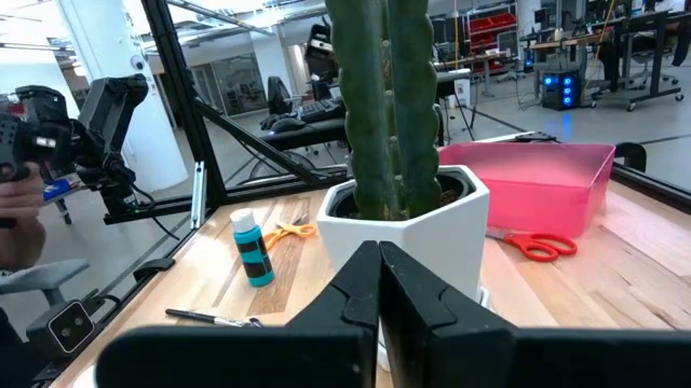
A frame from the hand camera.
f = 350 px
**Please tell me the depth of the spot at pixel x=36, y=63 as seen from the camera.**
approximately 152.6 in

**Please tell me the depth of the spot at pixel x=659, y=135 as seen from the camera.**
approximately 114.6 in

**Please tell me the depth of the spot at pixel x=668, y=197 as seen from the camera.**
approximately 17.9 in

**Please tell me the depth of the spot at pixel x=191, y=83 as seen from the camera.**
approximately 28.8 in

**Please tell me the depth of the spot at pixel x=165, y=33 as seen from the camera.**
approximately 26.8 in

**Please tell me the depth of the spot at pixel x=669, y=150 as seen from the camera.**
approximately 105.9 in

